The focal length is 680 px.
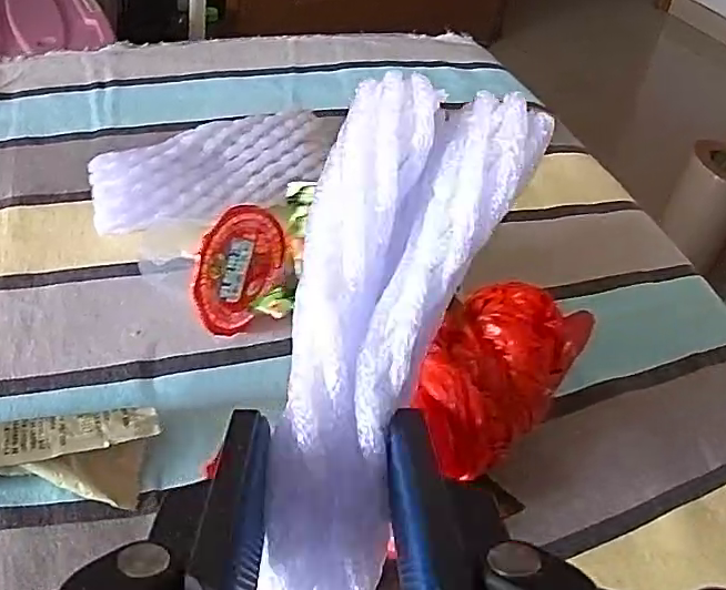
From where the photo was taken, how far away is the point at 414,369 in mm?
119

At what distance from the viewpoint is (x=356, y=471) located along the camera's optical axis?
11.2 centimetres

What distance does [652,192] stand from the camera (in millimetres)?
1328

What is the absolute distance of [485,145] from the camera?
12.8cm

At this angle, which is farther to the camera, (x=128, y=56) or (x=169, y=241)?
(x=128, y=56)

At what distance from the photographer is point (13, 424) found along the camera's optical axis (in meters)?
0.190

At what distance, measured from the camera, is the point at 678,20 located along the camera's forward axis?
2262 millimetres

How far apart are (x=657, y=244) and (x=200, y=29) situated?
0.882 metres

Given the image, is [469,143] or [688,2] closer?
[469,143]

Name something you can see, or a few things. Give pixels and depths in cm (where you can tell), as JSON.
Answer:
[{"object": "red round lid", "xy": [234, 271], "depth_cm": 23.4}, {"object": "flat sachet", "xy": [30, 454], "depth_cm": 17.7}, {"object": "white foam fruit net", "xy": [396, 276]}]

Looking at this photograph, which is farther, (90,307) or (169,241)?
(169,241)

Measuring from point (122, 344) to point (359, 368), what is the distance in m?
0.145

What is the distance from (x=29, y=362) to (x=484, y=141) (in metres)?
0.177

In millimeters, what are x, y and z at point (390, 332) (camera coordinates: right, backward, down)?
(5, -117, 6)

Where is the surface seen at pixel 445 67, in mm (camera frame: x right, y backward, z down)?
(55, -427, -148)

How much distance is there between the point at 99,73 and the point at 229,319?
213 millimetres

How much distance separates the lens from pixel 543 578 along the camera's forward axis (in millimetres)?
76

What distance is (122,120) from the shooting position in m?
0.333
